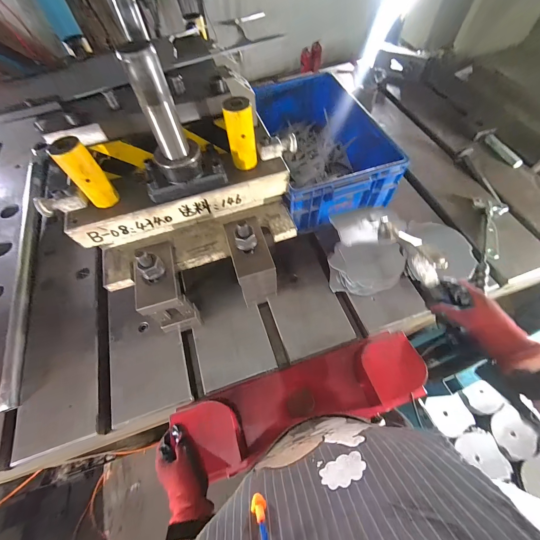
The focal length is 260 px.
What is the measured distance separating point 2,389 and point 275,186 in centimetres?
75.4

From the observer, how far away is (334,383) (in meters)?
0.600

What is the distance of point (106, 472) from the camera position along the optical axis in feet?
3.598

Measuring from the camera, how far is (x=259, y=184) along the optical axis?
534mm

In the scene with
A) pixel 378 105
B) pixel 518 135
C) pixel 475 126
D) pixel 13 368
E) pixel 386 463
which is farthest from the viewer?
pixel 518 135

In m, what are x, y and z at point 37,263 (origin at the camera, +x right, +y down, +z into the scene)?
(-0.687, -0.020, 0.759)

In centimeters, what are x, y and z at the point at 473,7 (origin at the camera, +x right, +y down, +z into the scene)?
(91.8, -118.0, 115.3)

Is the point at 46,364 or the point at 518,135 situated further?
the point at 518,135

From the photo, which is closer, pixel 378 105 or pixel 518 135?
pixel 378 105

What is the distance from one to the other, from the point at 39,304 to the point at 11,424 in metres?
0.291

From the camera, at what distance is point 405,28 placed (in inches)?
53.76

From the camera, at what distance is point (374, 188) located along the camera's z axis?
69.4 cm

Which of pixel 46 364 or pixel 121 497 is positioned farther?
pixel 121 497

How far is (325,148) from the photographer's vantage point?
2.742ft

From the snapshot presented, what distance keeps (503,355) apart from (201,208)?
1.796 ft

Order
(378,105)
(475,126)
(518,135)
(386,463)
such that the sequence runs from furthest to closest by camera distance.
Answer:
(518,135), (378,105), (475,126), (386,463)

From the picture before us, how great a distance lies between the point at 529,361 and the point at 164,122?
61.1 centimetres

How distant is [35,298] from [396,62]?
160.9cm

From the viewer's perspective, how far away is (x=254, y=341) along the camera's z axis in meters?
0.619

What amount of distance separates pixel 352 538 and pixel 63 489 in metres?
2.122

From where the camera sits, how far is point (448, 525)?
0.586ft

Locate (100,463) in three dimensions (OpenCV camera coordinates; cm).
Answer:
(-96.1, 109.3, 145.0)

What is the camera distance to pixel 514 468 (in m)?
0.820
